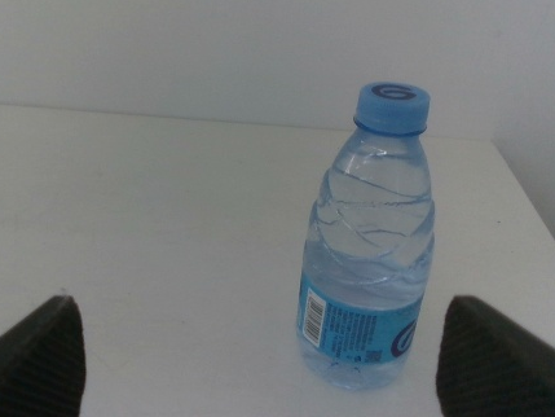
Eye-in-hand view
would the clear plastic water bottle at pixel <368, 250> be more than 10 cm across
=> No.
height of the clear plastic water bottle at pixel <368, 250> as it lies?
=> Approximately 16.2 cm.
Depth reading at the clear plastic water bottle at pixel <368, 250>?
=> Approximately 26.9 cm.
